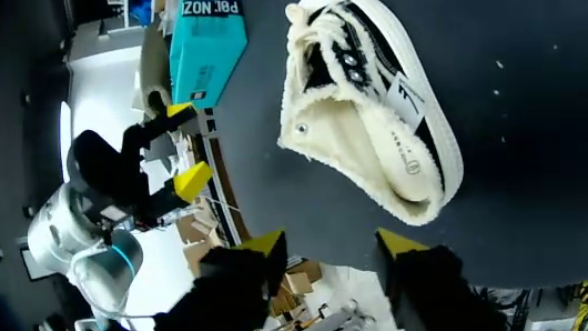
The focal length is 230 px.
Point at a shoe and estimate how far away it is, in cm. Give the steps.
Pixel: (367, 126)
Edge pixels: (282, 147), (427, 80)
Size in the image = sqrt((427 - 282)**2 + (147 - 80)**2) = 160 px
Real size ~ 14.2 cm
Distance = focal length * real size / size in the image = 230 * 14.2 / 160 = 20.4 cm
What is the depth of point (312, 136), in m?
0.209
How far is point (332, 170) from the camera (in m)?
0.322
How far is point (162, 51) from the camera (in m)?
1.456
